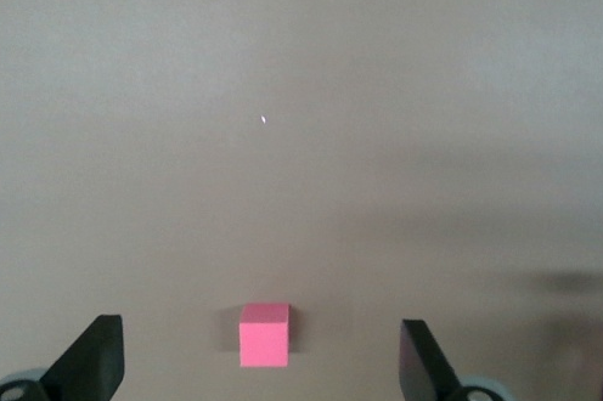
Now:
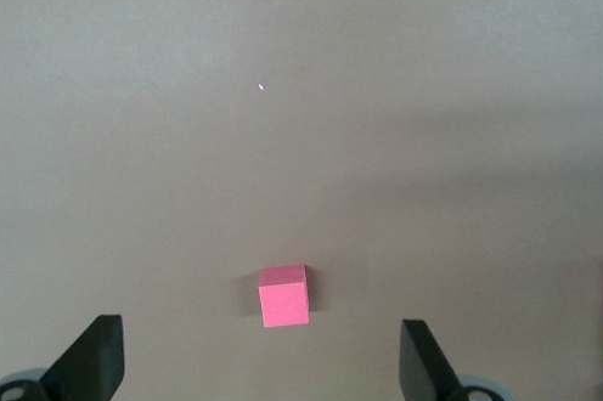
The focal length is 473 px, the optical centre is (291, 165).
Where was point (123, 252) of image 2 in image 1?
[103, 272]
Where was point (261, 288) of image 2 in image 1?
[242, 324]
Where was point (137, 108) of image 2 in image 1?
[136, 127]
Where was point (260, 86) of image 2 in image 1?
[263, 119]
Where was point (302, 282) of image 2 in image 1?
[284, 322]
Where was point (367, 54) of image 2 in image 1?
[374, 97]
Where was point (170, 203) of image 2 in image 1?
[158, 227]
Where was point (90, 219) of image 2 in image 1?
[73, 235]
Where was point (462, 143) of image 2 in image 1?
[460, 197]
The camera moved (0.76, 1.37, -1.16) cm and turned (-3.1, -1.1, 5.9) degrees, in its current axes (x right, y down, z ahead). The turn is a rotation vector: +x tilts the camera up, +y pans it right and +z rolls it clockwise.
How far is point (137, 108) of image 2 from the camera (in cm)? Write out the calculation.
Same point in image 1: (136, 127)
Lens distortion: small
With the camera's turn undone = (136, 127) rotated by (3.1, 1.1, -5.9) degrees = (141, 117)
Disparity in y = 117 - 108 = 9 px, too small to triangulate
Depth ≈ 62.6 cm
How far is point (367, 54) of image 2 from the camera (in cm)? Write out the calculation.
Same point in image 1: (374, 97)
Lens distortion: small
With the camera's turn undone = (374, 97) rotated by (3.1, 1.1, -5.9) degrees = (375, 62)
Disparity in x = 375 - 367 = 8 px, too small to triangulate
Depth ≈ 61.0 cm
